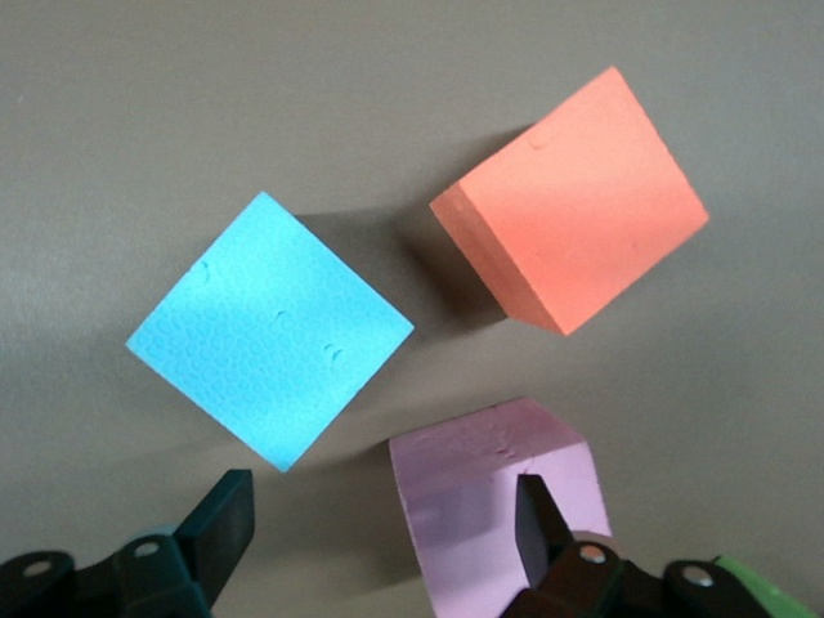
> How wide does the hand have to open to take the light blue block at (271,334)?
~59mm.
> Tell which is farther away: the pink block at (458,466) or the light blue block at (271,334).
The pink block.
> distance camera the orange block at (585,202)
~155mm.
